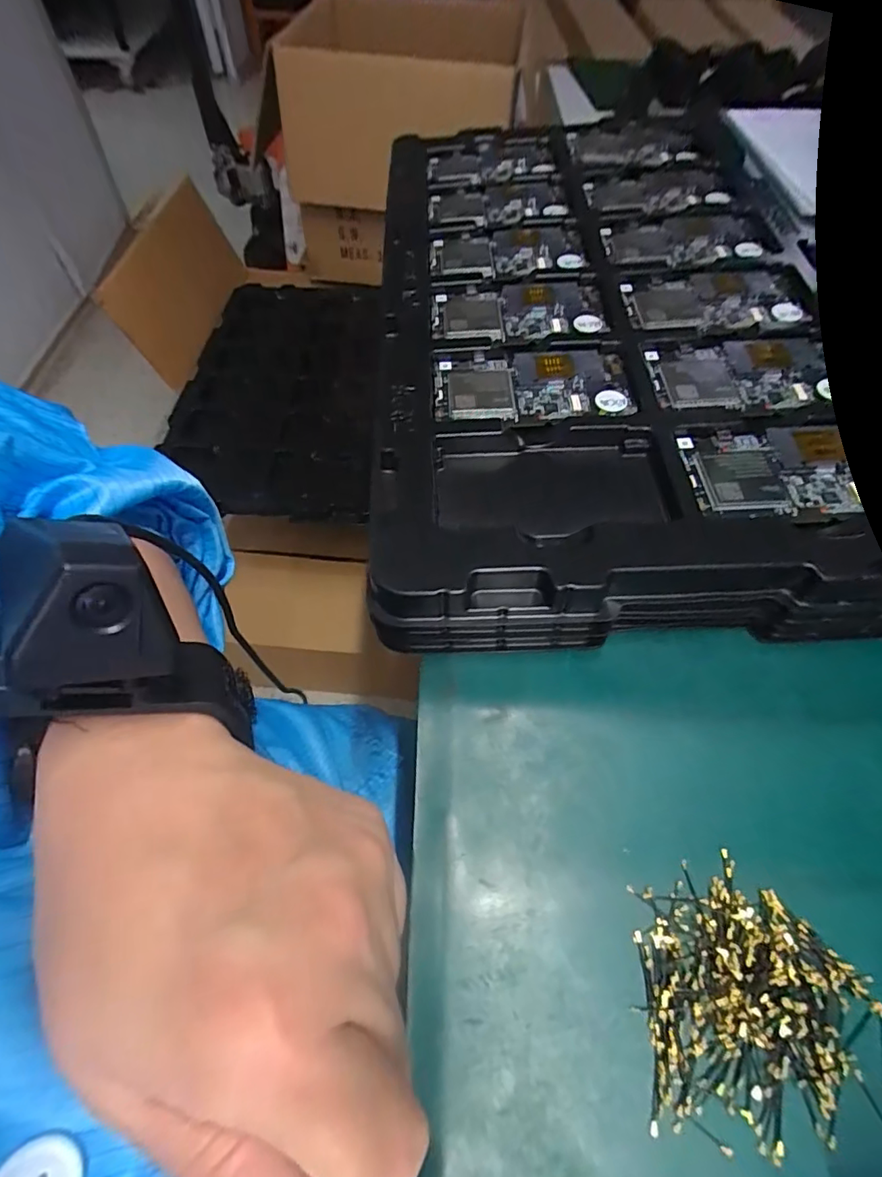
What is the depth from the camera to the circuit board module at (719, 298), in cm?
38.7
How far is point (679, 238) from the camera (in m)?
0.430
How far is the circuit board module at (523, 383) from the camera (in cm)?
34.5
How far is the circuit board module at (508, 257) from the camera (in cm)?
43.7
